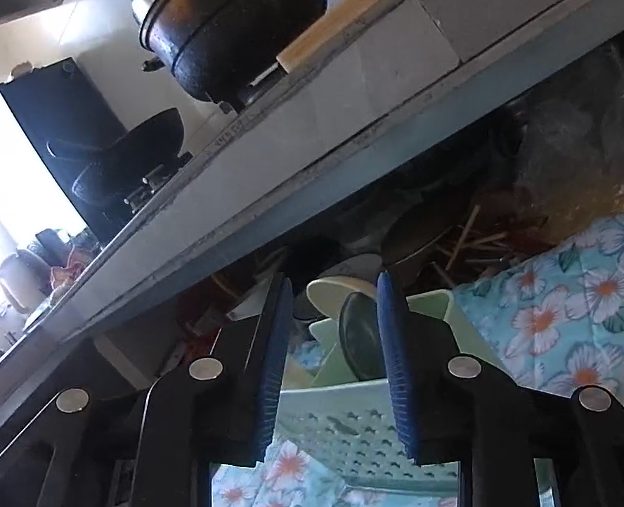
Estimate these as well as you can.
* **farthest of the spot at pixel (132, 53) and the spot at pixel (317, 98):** spot at pixel (132, 53)
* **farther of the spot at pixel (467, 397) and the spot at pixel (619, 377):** spot at pixel (619, 377)
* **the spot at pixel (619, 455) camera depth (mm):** 55
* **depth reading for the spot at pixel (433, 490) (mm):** 268
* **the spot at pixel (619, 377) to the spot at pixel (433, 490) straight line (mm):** 148
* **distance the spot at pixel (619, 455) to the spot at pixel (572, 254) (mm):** 354
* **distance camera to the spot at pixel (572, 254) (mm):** 352
